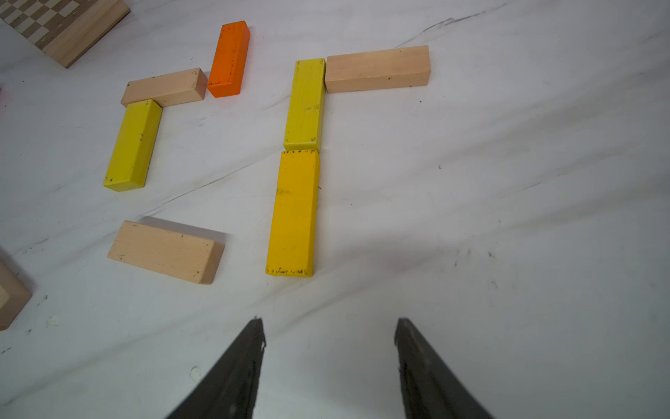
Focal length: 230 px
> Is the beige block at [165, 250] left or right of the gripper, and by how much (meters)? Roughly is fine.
Left by 0.12 meters.
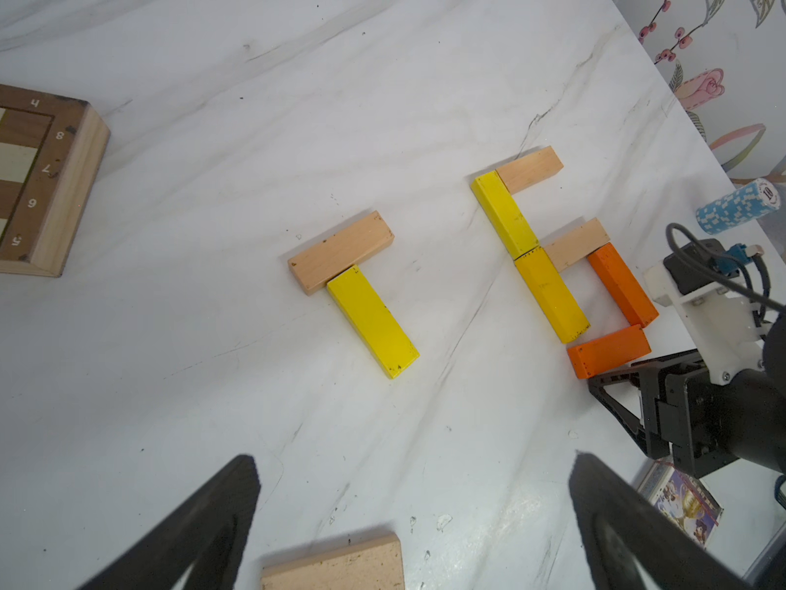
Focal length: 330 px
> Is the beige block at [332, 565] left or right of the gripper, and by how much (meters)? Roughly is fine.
Left by 0.05 meters.
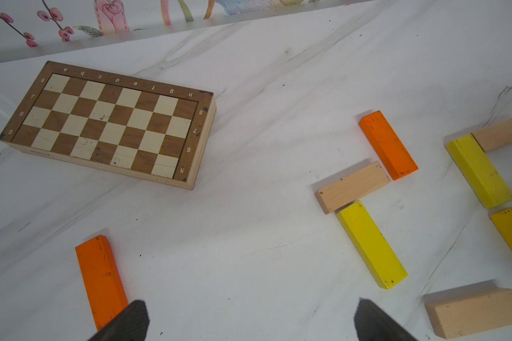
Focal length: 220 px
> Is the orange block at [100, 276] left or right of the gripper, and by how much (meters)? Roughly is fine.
Left by 0.16 meters.
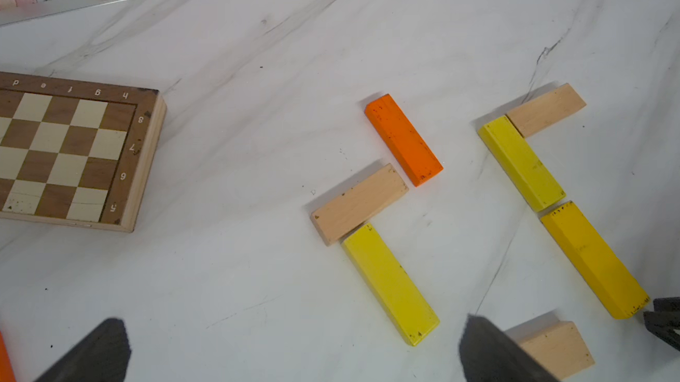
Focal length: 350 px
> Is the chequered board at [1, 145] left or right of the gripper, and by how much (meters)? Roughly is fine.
Left by 0.25 meters.
